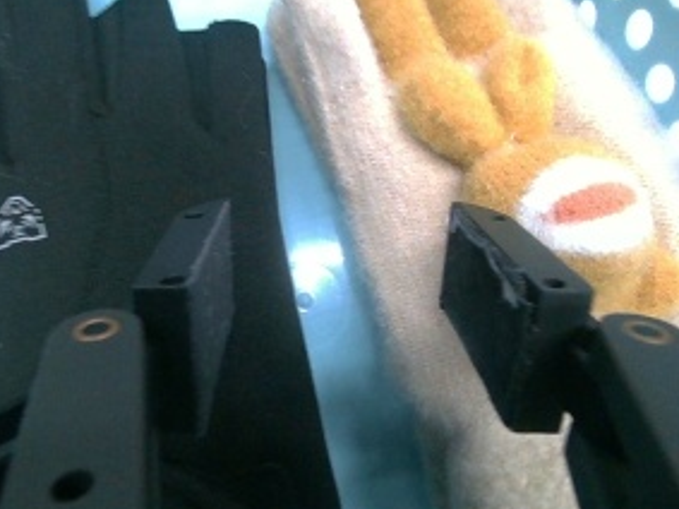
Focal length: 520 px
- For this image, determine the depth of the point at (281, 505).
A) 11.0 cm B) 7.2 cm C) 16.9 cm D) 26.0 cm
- A
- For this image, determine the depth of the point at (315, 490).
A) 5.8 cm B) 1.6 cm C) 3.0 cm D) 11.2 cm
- D
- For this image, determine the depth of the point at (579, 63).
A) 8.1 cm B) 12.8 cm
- B
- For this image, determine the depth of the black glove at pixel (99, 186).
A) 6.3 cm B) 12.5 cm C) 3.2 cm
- B
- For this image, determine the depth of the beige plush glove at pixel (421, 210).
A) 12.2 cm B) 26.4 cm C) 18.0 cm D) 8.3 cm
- A
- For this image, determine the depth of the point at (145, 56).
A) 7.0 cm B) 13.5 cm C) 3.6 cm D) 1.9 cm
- B
